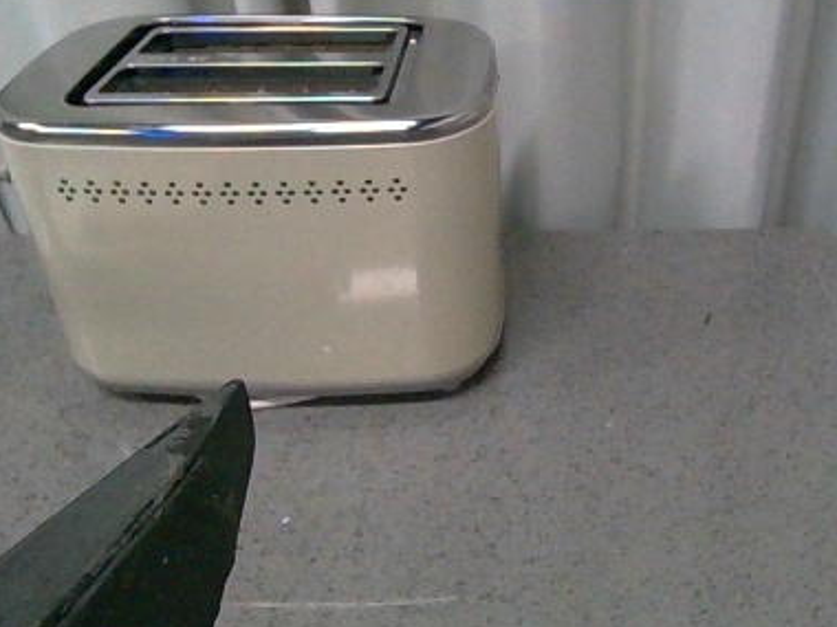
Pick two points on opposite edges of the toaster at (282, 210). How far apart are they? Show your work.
Actual size ≈ 23.9 cm
Endpoints: (25, 210), (498, 210)
Size in the image = 498 - 25 = 473 px
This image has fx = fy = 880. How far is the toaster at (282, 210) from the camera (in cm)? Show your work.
Depth = focal length * actual size / size in the image = 880 * 23.9 / 473 = 44.5 cm
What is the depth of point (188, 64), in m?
0.464
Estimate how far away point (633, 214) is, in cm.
70.9
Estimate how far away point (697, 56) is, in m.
0.624
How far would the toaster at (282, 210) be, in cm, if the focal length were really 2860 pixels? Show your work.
Depth = focal length * actual size / size in the image = 2860 * 23.9 / 473 = 144.5 cm
